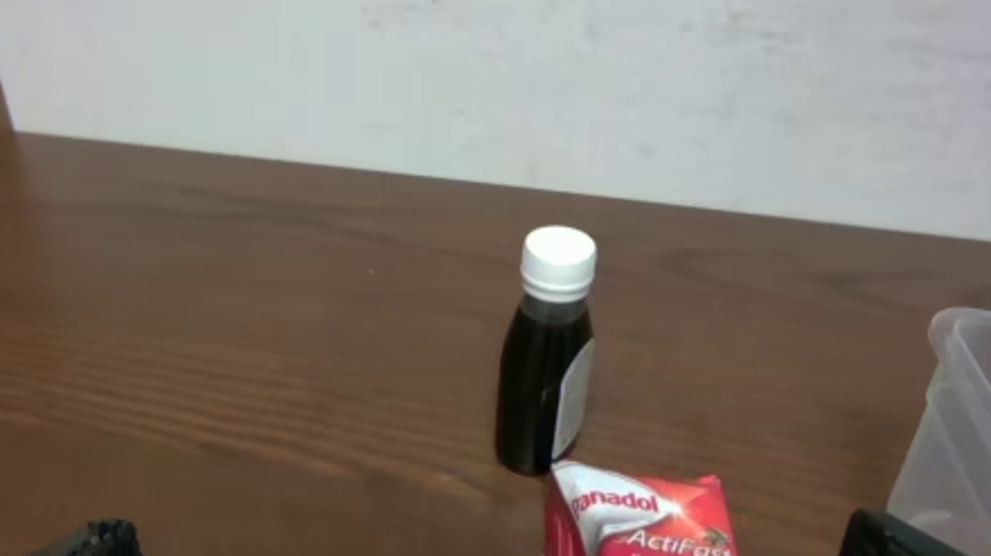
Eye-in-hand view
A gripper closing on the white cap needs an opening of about 2.8 cm.
